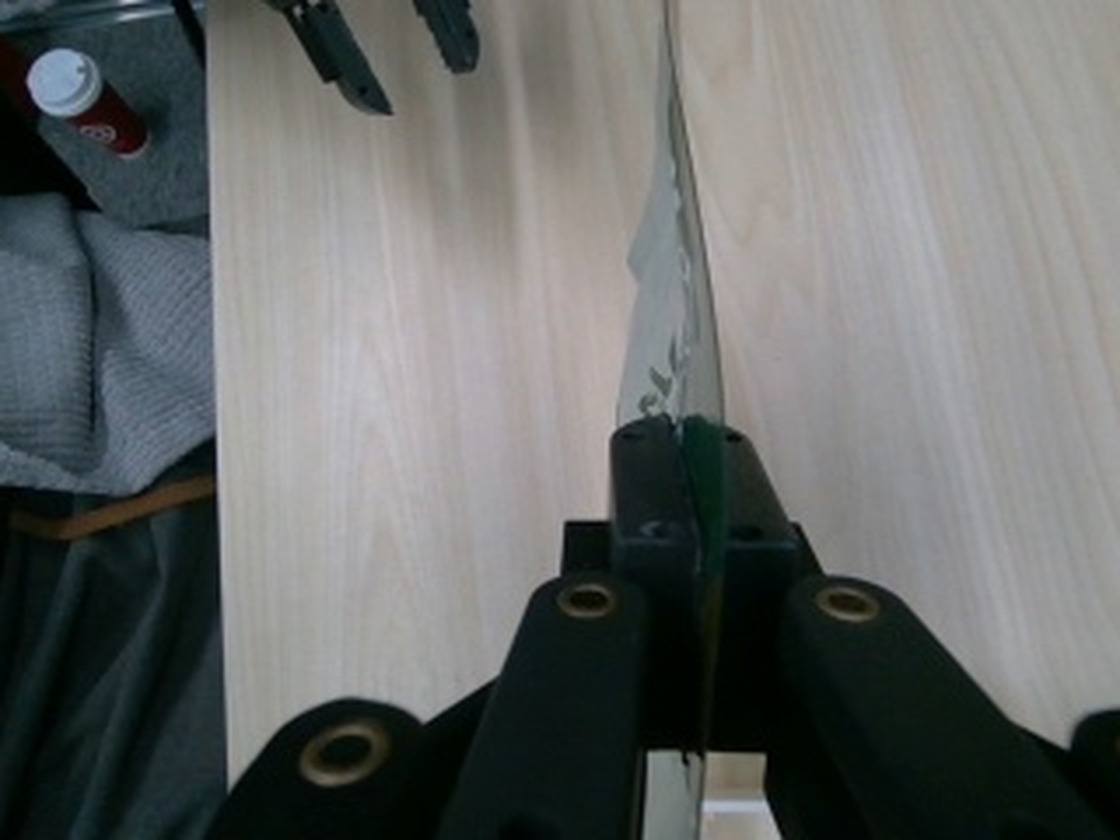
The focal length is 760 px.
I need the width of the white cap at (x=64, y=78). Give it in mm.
Approx. 90 mm
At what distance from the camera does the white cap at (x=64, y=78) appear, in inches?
Approx. 38.7 in
